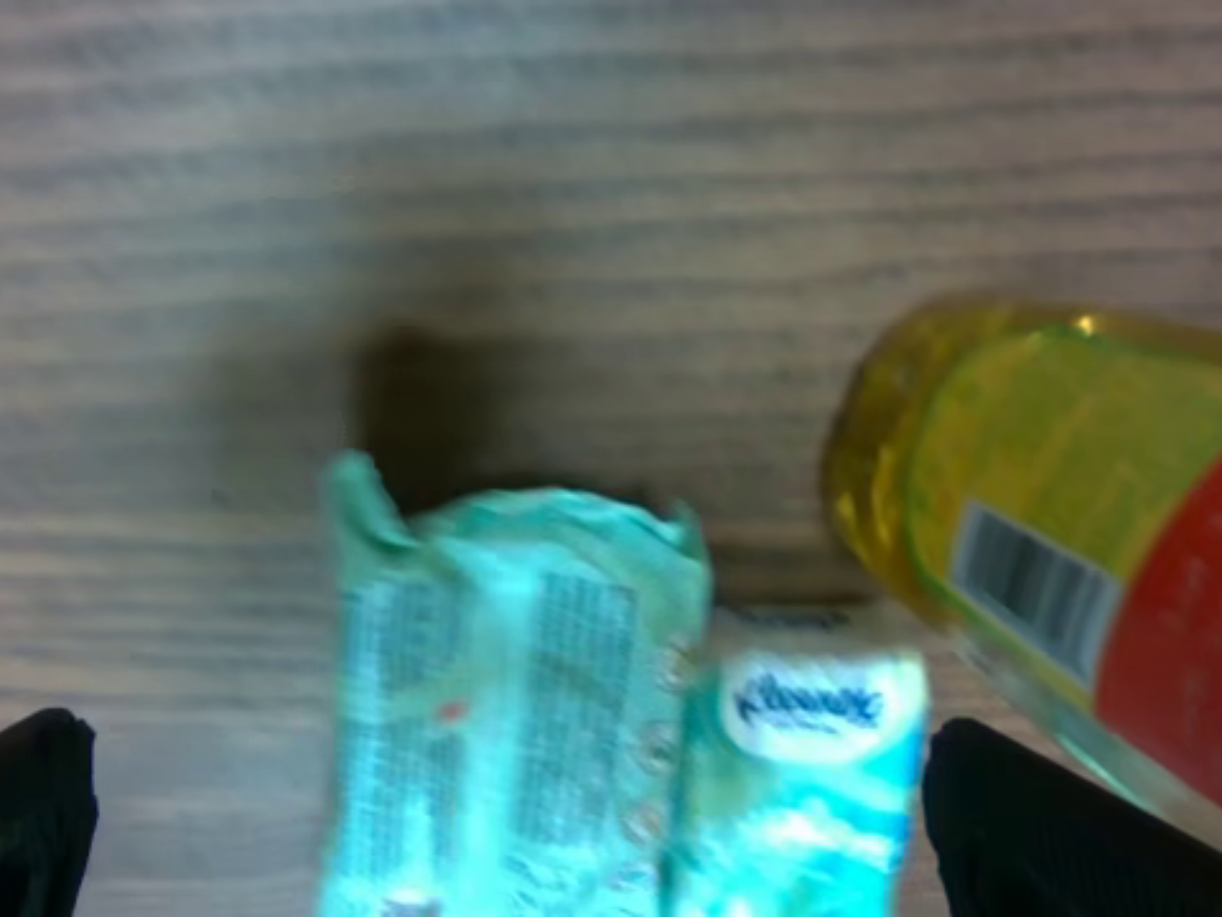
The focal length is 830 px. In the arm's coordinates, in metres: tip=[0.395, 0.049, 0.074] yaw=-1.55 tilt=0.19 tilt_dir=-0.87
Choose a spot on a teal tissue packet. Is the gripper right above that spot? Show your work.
Teal tissue packet: at (528, 597)
Spot straight below the gripper: (488, 578)
Offset right in the image ≈ 0.007 m
Offset up in the image ≈ -0.004 m
Image right, in the arm's axes = (cos(yaw), sin(yaw)) = (cos(-1.55), sin(-1.55)) = (0.021, -1.000)
Image up, in the arm's axes = (-sin(yaw), cos(yaw)) = (1.000, 0.021)
Move = offset right * image right + offset up * image up = 0.007 * (0.021, -1.000) + (-0.004) * (1.000, 0.021) = (-0.004, -0.007) m
Goal = tip + move = (0.395, 0.049) + (-0.004, -0.007) = (0.391, 0.042) m
Distance to move = sqrt((-0.004)^2 + (-0.007)^2) = 0.008 m
Lined up (within 0.02 m)? 0.008 < 0.02, so yes
